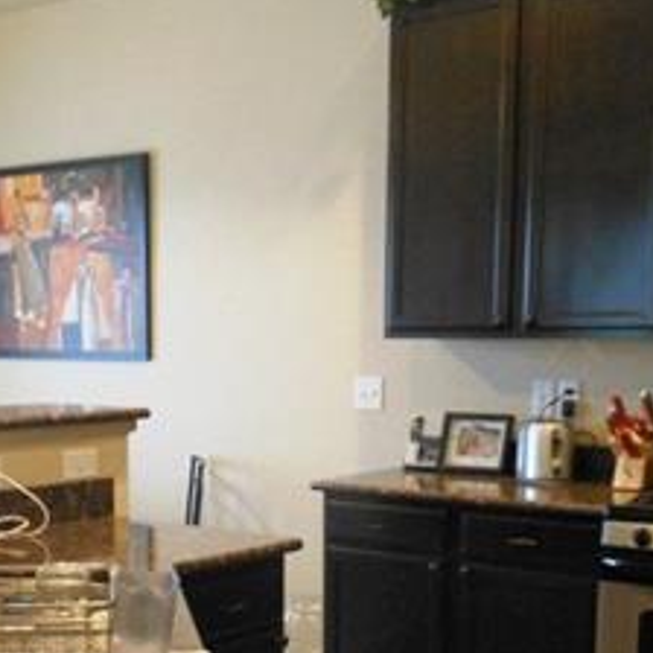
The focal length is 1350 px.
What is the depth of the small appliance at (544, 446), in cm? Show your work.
Opposite edges: (544, 418), (544, 481)
Actual size ≈ 20.8 cm
Apparent size = 481 - 418 = 63 px
Distance = focal length * actual size / apparent size = 1350 * 20.8 / 63 = 445.7 cm
